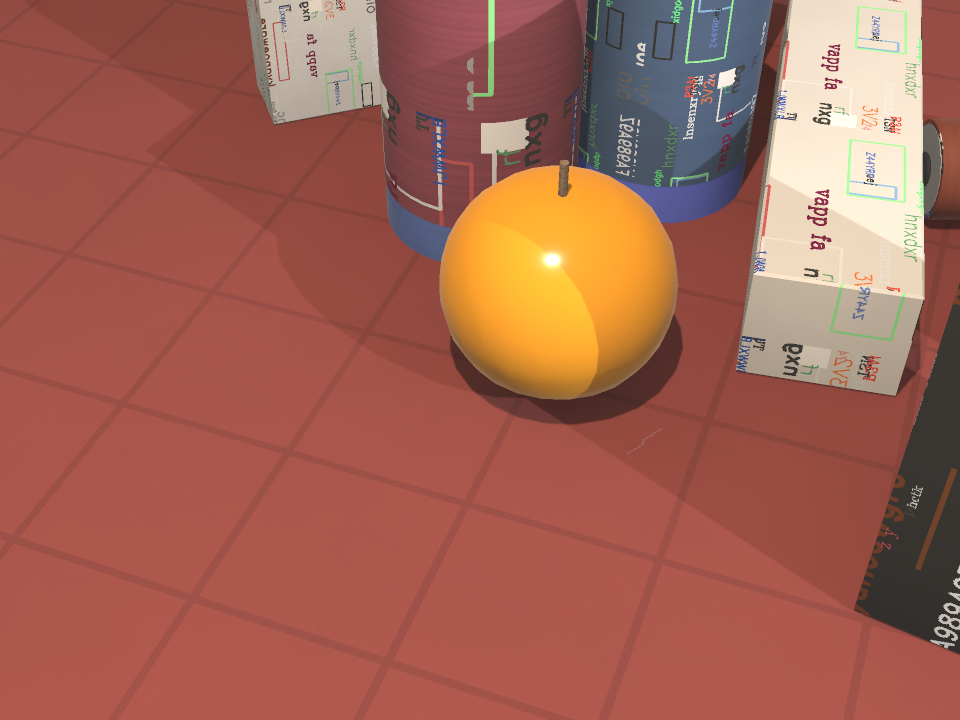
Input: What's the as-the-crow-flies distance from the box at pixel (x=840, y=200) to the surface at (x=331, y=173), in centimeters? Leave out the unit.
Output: 17.6
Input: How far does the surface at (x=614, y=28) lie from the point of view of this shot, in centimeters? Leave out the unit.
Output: 40.5
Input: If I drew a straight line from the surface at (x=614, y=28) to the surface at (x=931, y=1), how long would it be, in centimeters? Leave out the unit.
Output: 21.7
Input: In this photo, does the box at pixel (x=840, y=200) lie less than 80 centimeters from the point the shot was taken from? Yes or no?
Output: Yes.
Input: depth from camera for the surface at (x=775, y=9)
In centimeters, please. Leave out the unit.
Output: 55.1
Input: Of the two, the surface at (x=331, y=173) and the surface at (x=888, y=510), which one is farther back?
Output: surface at (x=331, y=173)
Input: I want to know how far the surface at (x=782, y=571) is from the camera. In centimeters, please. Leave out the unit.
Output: 34.0
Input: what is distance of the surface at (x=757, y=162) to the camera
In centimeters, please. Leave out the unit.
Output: 47.1
